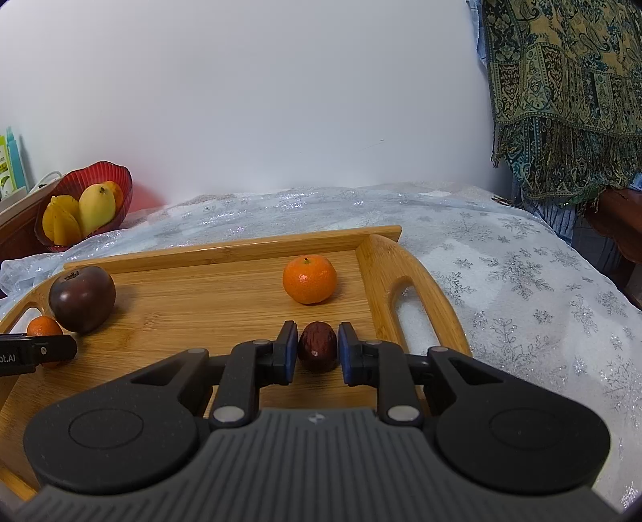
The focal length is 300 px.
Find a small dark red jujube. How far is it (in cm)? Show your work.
Location: (318, 345)
Edge pixels: (317, 321), (317, 372)
Span in the image = 372 - 321 = 51 px
Physical span: about 2.8 cm
Distance from the camera = focal length * physical span / span in the image = 300 * 2.8 / 51 = 16.5 cm
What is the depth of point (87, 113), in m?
0.45
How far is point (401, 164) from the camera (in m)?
0.55
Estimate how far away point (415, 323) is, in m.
0.18
